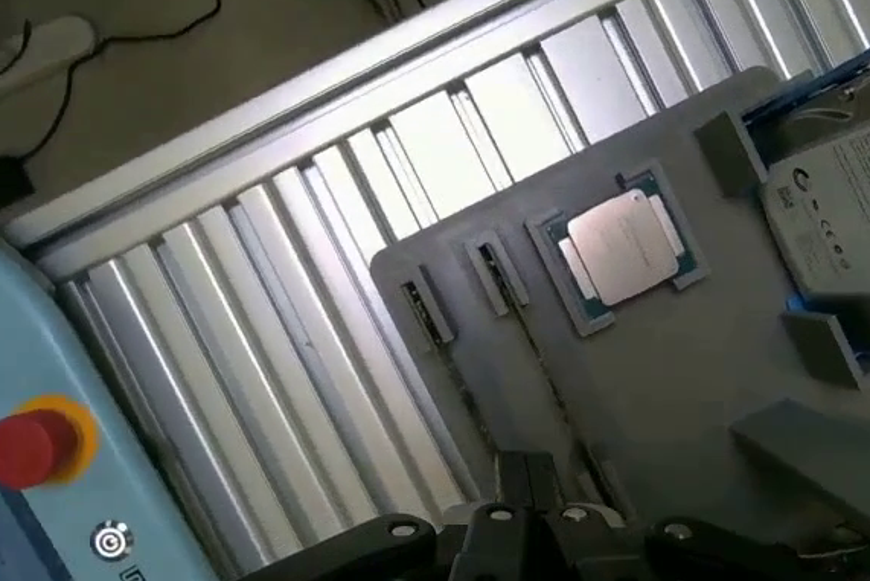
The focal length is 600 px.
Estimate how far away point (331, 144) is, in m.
0.283
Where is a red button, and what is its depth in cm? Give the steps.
Location: (34, 442)
Edge pixels: (35, 410), (35, 485)
Span in pixels = 485 - 410 = 75 px
Real span ≈ 2.8 cm
Distance from the camera = focal length · real span / span in pixels = 600 · 2.8 / 75 = 22.4 cm
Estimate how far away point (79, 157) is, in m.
1.138
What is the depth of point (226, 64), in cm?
112.8
